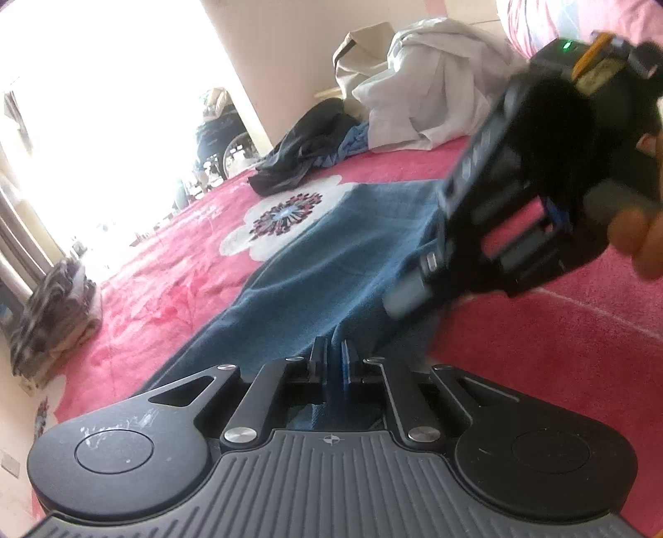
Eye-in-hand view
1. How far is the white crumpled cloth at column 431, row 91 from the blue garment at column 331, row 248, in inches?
I get 16.9 inches.
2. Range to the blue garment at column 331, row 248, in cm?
Roughly 29.7 centimetres from the viewpoint.
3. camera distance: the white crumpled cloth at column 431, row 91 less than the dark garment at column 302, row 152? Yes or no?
Yes.
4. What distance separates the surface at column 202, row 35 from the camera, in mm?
1421 millimetres.
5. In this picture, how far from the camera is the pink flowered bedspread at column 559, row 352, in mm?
Depth: 151 millimetres.
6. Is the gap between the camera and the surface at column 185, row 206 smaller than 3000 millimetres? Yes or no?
Yes.
